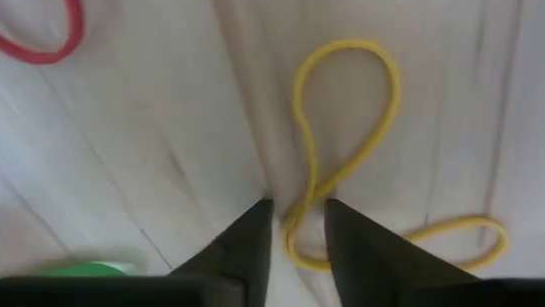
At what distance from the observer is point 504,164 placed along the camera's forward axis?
9.4cm

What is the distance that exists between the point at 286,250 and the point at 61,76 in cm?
8.1

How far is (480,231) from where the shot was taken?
10.9 centimetres

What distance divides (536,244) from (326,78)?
10.1 cm

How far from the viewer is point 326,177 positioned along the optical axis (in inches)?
3.66

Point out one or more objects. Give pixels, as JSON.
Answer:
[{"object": "red band", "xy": [20, 27]}, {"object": "yellow looped band", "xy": [347, 158]}]

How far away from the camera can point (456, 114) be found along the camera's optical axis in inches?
3.32

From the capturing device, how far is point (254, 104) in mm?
80

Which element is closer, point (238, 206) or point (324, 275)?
point (238, 206)

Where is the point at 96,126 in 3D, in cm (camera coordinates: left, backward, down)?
(4.4, -8.0, -0.7)

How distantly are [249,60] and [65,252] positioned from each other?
0.087m

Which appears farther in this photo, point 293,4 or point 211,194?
point 211,194

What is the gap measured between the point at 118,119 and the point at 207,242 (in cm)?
4.8

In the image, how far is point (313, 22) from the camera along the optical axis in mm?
70

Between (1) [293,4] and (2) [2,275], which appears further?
(2) [2,275]

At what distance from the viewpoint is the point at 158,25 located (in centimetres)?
6.8

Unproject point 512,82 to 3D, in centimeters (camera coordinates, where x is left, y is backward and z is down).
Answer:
(-5.9, -8.0, -1.7)

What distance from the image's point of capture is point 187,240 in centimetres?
10.4
